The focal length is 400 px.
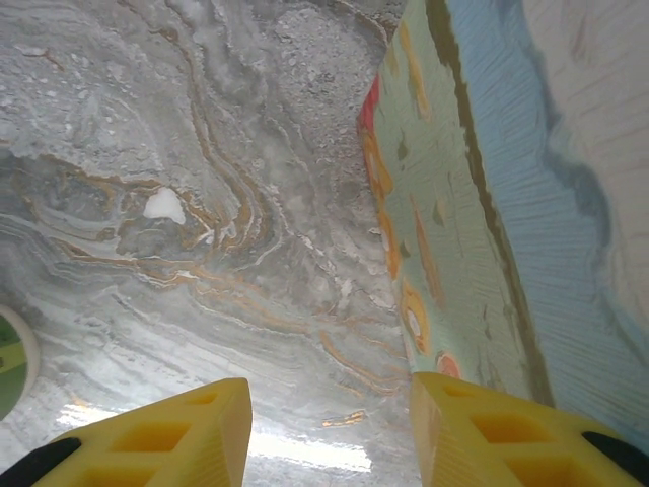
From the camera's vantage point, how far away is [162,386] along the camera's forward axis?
208mm

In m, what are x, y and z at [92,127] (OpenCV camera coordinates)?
(-0.122, -0.061, 0.205)

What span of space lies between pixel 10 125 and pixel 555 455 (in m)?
0.262

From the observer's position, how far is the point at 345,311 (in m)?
0.214

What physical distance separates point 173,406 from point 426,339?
122 millimetres

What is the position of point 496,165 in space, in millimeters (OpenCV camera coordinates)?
(37, -17, 85)

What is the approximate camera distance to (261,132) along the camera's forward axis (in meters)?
0.211

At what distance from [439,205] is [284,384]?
0.137 metres

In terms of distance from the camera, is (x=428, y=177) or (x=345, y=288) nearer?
(x=428, y=177)

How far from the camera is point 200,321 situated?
20.9 cm

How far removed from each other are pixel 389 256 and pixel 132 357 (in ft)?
0.477

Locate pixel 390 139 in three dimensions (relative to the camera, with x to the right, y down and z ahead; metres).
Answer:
(0.026, -0.042, 0.158)

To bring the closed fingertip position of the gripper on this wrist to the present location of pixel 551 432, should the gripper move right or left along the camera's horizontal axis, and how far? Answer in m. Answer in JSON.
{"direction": "right", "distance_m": 0.036}

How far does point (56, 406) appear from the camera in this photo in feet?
0.671

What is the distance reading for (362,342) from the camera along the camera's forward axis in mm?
214

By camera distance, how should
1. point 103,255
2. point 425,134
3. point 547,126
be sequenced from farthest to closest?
point 103,255 > point 425,134 > point 547,126

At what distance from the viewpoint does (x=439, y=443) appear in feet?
0.240

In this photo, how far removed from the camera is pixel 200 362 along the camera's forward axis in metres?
0.209

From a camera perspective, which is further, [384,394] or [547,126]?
[384,394]

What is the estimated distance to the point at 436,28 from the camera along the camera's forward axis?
0.098m

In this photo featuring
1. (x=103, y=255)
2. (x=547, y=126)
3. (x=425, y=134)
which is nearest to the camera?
(x=547, y=126)

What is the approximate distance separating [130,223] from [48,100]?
0.251ft

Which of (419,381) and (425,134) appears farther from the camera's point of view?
(425,134)

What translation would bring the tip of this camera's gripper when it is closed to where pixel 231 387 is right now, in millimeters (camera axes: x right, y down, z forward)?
(-21, -5, -9)

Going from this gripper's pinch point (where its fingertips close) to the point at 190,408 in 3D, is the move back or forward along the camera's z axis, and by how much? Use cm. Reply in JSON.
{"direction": "back", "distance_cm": 1.8}

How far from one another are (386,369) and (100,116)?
0.203 meters

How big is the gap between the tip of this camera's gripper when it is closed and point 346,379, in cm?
12.7
